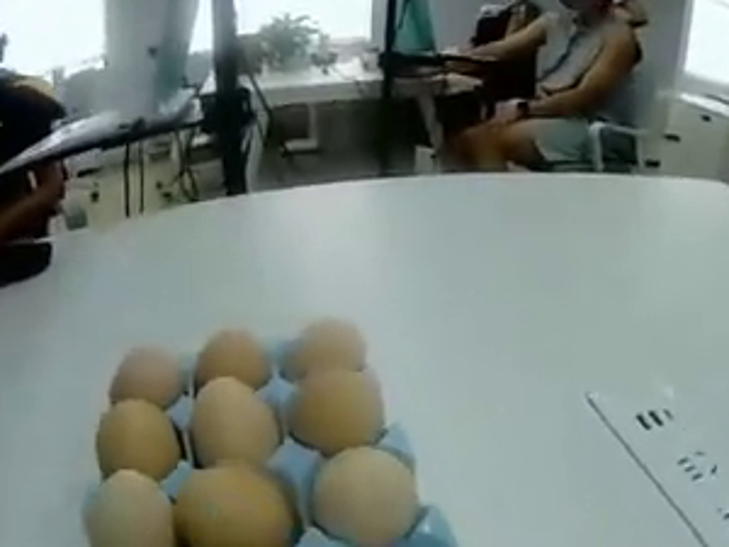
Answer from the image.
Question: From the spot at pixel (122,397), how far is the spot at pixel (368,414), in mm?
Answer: ~126 mm

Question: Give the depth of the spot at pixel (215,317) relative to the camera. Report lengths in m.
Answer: ~0.374 m

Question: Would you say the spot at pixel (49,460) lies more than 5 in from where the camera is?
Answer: Yes

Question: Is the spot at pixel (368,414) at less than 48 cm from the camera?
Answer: Yes

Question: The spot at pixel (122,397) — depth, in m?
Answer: ~0.229 m

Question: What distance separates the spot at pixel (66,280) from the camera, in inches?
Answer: ~18.2 in

